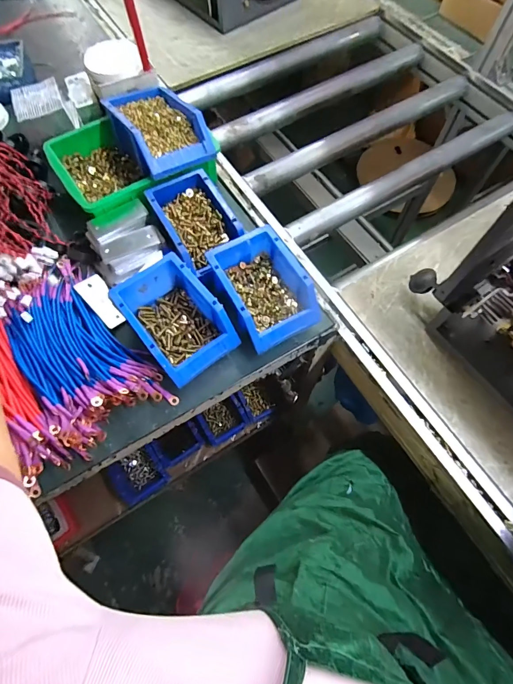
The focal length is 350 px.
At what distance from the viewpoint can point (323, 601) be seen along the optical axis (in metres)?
0.406

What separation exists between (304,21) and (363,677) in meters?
1.238

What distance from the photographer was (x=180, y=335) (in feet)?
1.672

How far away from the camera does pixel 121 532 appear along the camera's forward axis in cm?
107.3

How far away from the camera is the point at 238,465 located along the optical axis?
112.6cm

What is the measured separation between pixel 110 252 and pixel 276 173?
368 millimetres

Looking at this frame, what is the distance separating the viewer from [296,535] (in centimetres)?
49.8

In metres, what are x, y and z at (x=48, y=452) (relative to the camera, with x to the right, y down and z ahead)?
(-0.251, 0.134, 0.426)

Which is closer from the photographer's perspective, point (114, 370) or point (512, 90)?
point (114, 370)

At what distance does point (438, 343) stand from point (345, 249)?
17.19 inches

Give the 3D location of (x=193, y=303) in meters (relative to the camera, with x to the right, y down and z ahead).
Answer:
(-0.093, -0.057, 0.524)

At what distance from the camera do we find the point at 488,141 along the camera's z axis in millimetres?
736

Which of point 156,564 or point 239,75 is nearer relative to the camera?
point 239,75

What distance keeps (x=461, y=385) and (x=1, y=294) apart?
2.177 ft

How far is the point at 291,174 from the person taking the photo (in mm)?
714

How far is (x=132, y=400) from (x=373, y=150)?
158.1 cm

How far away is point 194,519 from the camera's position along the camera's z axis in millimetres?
1092

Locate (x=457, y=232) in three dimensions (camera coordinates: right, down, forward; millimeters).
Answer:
(353, -192, 621)

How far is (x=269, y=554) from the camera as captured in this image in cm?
49.0

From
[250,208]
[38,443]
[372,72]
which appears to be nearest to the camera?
[38,443]

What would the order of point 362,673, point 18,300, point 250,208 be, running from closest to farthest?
1. point 362,673
2. point 18,300
3. point 250,208

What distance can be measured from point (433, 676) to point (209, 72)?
1.117 meters

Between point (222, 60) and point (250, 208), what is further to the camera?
point (222, 60)
